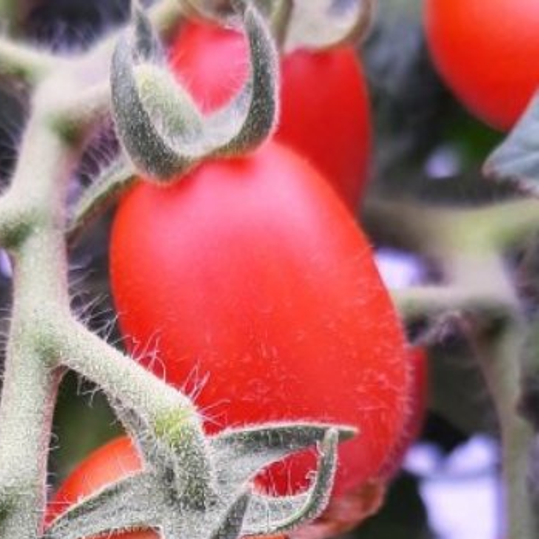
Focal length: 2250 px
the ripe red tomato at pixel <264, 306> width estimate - 0.9 inches
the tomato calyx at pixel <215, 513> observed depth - 7.7 inches
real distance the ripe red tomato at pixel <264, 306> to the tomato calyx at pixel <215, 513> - 1.1 inches
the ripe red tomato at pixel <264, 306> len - 1.3 inches
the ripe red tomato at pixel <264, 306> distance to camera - 8.4 inches
